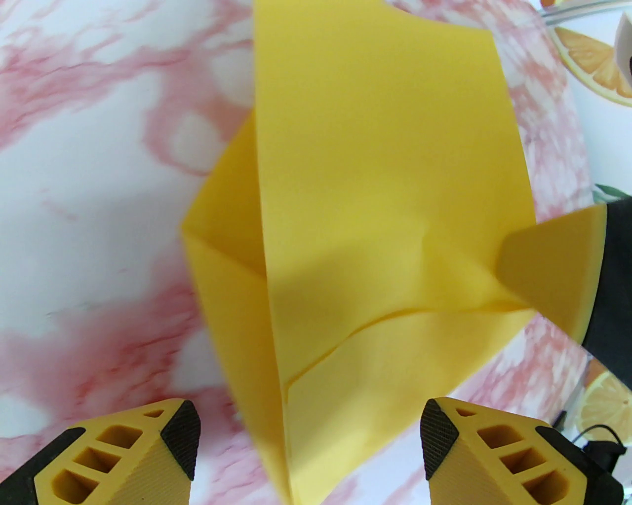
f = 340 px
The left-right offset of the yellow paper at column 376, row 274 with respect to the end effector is 2.8 centimeters to the right.
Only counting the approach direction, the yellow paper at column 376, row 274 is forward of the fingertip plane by 2.5 centimeters.
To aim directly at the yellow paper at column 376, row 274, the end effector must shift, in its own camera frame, up.
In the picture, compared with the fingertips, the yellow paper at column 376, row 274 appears higher.
